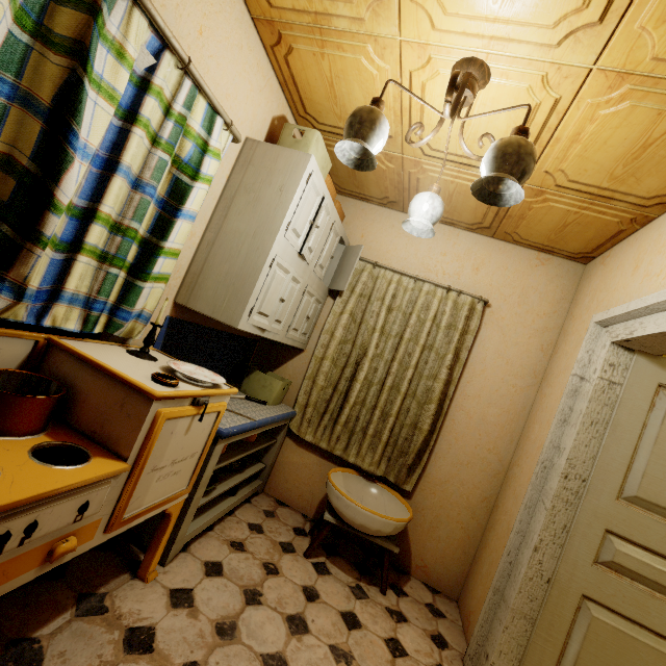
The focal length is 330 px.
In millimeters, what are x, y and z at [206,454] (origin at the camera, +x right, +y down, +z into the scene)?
(-706, 677, 1859)

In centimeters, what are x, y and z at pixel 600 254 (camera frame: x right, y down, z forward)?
(206, -60, 256)

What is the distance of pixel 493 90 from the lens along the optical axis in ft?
5.34

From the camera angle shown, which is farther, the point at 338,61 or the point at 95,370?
the point at 338,61

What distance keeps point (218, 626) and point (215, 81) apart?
2.74 metres

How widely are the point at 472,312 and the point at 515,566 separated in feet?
5.81

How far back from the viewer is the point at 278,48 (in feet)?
6.26

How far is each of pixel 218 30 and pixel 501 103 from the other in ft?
4.76

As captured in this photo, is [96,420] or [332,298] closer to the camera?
[96,420]

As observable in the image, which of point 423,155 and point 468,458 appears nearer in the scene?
point 423,155

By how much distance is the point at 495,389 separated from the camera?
279 centimetres

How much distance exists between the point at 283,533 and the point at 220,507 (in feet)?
1.90

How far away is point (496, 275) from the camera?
2.92 meters

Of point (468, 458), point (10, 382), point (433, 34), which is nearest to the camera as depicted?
point (10, 382)

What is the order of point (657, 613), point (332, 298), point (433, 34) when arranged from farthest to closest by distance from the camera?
1. point (332, 298)
2. point (657, 613)
3. point (433, 34)

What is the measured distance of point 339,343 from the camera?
3.05 m

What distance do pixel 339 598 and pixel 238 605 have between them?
70 centimetres

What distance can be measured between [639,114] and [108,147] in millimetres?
2267

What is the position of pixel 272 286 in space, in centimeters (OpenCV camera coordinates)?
(-38, -29, 206)

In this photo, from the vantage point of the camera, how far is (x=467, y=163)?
2.19 meters

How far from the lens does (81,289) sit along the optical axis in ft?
4.71

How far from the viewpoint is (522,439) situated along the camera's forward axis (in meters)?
2.63

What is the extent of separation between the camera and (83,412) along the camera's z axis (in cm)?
130
